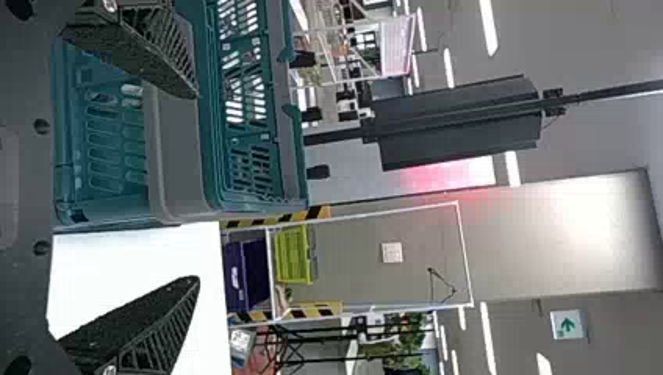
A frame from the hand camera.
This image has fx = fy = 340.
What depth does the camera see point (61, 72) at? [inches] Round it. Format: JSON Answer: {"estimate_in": 12}
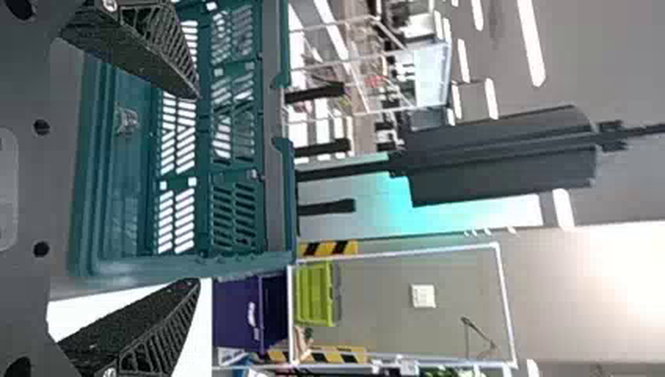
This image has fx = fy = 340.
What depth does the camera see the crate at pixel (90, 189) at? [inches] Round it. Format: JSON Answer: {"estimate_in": 7}
